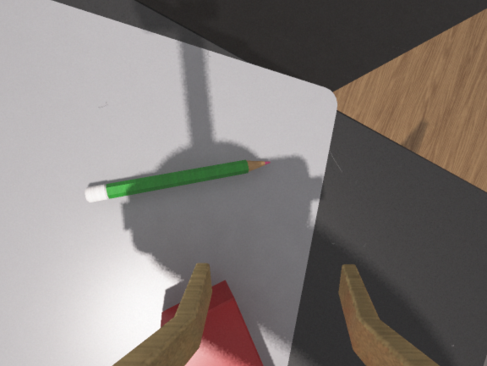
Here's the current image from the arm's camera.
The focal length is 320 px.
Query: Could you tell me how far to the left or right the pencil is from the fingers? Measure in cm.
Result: Estimate: 6.4 cm to the left.
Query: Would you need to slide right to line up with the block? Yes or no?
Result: no
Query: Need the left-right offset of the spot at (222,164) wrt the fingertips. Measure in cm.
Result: My estimate is 3.4 cm to the left.
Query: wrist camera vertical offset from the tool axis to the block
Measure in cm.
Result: Around 5.7 cm down, I think.
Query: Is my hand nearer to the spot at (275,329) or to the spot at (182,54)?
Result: I'd say the spot at (275,329).
